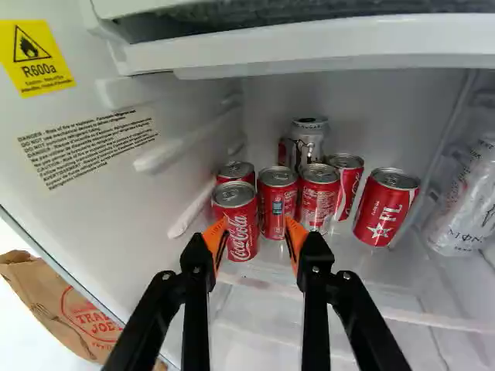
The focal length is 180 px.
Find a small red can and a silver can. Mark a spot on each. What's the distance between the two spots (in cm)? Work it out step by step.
Small red can: at (277, 181), depth ≈ 24.3 cm
Silver can: at (458, 227), depth ≈ 22.3 cm
Offset across the image ≈ 23.0 cm
Depth offset = 24.3 − 22.3 = 2.0 cm
Total distance = √(offset across the image² + depth offset²) = √(23.0² + 2.0²) = 23.1 cm
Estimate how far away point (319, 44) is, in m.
0.097
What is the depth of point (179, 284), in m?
0.119
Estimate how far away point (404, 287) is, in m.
0.368
